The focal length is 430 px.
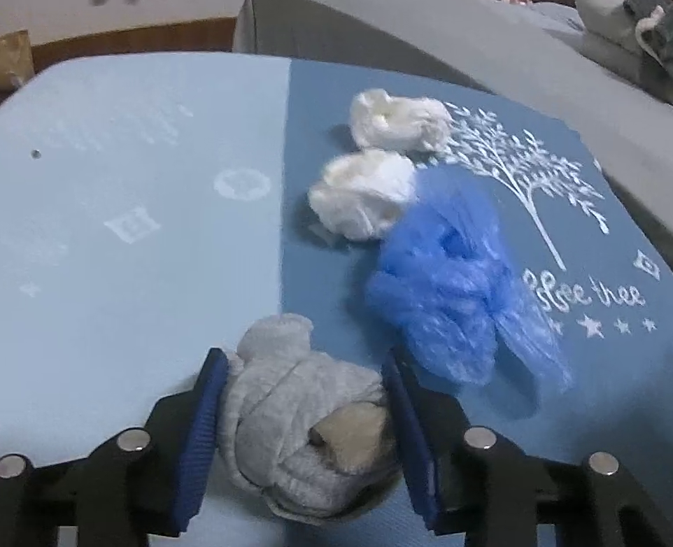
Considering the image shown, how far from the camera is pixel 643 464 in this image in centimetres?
15.2

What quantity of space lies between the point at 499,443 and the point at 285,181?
0.209 m

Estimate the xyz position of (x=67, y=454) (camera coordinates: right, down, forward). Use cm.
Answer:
(-9.4, 6.7, 12.1)

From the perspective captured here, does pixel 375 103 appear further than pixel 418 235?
Yes

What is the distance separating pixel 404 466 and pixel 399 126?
232 mm

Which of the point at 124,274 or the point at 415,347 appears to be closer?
the point at 415,347

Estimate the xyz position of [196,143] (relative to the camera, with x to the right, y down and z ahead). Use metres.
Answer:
(-0.095, -0.088, 0.270)

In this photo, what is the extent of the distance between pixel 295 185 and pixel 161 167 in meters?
0.086

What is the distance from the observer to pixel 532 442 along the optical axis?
6.23 inches

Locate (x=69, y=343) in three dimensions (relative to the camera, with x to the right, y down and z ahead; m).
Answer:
(-0.110, 0.031, 0.152)

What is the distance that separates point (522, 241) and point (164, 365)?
8.51 inches

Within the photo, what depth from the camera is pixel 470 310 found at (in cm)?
16.6

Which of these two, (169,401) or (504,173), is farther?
(504,173)

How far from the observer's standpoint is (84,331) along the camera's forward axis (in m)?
0.158

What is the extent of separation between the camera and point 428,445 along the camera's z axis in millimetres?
79

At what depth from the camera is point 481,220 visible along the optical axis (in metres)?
0.194

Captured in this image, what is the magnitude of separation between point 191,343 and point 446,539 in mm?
124

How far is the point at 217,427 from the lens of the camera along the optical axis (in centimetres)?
10.1

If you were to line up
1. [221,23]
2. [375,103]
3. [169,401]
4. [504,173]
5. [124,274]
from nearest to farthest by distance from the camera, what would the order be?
[169,401]
[124,274]
[375,103]
[504,173]
[221,23]

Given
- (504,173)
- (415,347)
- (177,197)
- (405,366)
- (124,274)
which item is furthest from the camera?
(504,173)

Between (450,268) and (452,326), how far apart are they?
0.025 metres

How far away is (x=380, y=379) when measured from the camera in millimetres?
111

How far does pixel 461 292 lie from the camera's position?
0.168m
